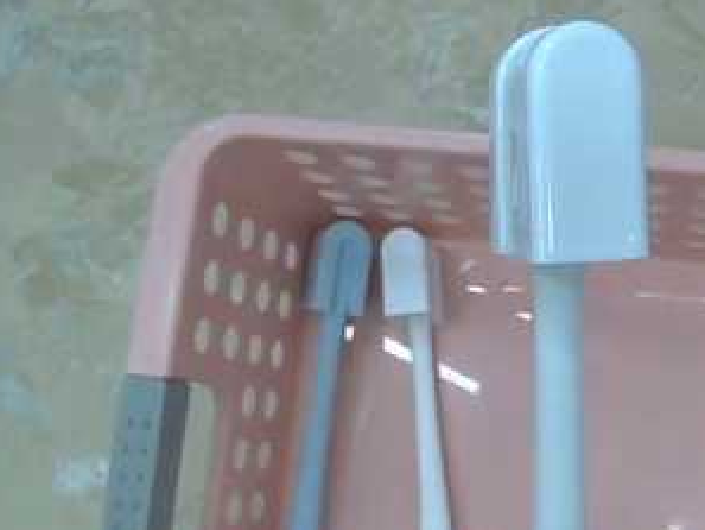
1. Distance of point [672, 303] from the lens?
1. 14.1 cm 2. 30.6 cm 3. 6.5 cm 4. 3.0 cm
2
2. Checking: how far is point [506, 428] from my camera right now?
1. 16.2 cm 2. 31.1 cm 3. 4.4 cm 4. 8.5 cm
2
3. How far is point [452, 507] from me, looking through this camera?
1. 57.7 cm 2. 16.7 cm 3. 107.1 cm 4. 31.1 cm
4
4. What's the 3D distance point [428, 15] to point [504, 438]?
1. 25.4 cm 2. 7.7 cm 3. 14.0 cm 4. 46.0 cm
3
